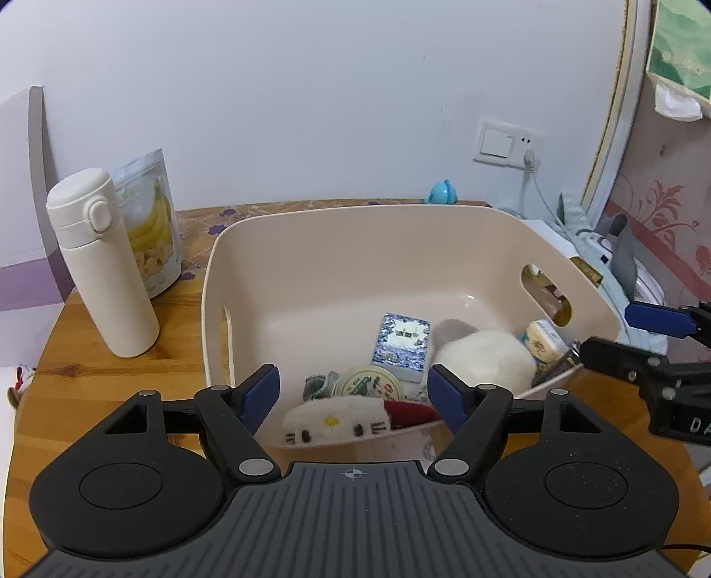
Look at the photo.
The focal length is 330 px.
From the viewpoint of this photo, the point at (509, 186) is 640mm away.
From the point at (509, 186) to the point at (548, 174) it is 122mm.
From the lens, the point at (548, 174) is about 641mm away.
